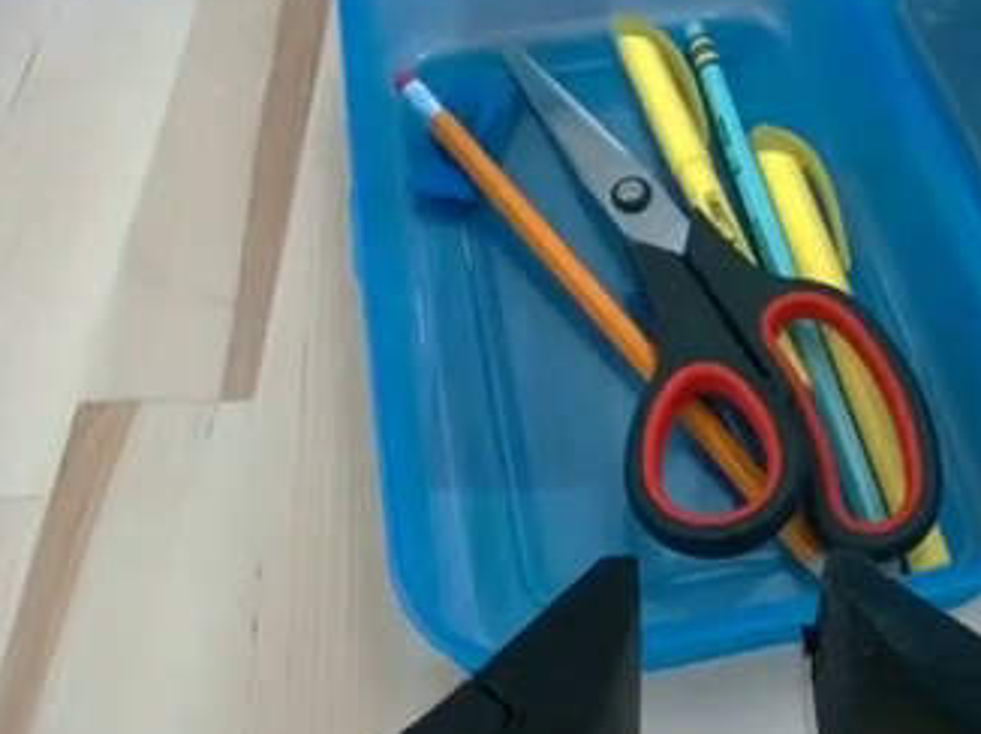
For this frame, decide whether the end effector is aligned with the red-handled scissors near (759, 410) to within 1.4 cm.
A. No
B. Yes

A

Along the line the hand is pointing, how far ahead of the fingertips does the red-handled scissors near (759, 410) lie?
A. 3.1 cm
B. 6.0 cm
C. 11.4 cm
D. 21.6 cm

C

